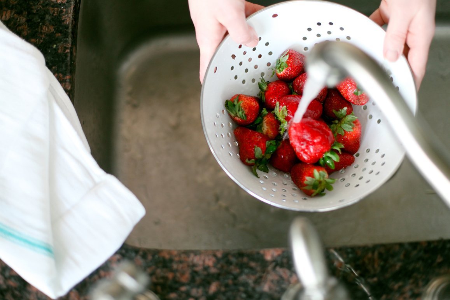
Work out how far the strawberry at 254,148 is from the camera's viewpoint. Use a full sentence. The photo places the strawberry at 254,148 at a depth of 50.7 cm.
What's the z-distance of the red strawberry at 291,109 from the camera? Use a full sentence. The photo places the red strawberry at 291,109 at a depth of 50.9 cm.
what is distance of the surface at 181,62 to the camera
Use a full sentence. From the look of it, the surface at 181,62 is 65.1 cm from the camera.
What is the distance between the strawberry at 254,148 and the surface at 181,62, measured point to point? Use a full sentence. The strawberry at 254,148 and the surface at 181,62 sit about 19.6 cm from each other.
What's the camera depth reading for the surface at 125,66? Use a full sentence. Along the camera's viewing axis, the surface at 125,66 is 64.9 cm out.
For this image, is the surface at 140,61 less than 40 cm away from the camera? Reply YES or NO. NO.
